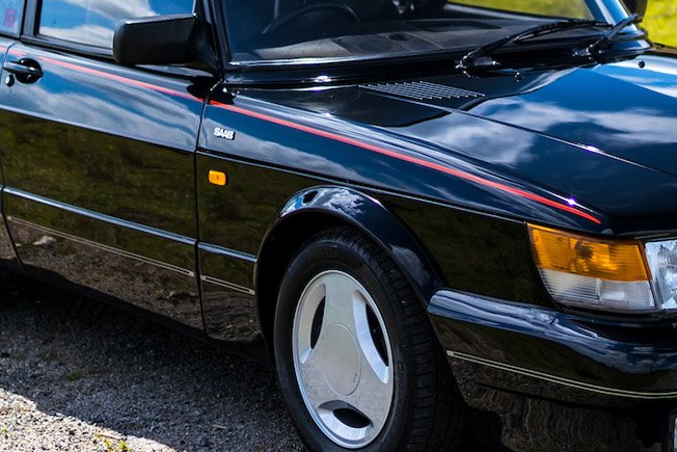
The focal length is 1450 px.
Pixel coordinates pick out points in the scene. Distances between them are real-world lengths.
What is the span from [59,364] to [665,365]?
2732 mm

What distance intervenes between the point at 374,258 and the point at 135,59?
1051 millimetres

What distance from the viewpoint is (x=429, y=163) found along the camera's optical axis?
3.80m

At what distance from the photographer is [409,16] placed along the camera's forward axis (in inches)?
192

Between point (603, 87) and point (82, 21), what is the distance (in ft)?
6.02

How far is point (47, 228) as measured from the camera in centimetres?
516

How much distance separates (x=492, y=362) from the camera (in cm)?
366

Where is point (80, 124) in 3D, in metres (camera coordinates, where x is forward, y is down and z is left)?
(4.88, -0.34, 0.86)

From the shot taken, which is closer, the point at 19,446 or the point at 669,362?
the point at 669,362

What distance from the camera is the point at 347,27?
464cm

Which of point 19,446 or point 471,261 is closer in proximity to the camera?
point 471,261

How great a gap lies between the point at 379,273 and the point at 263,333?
2.25 feet

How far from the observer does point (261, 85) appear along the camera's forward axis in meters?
4.42

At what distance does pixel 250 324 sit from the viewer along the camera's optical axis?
4.46 meters

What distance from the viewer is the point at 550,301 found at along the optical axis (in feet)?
11.7

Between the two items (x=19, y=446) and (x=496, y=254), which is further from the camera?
(x=19, y=446)

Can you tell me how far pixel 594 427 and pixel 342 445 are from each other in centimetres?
93

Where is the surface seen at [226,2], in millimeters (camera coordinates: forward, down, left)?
(4538, -701, 350)

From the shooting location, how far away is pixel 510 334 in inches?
141

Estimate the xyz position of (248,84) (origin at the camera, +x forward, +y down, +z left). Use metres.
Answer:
(4.42, -0.43, 0.27)

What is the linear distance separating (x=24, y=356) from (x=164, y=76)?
1.47 m
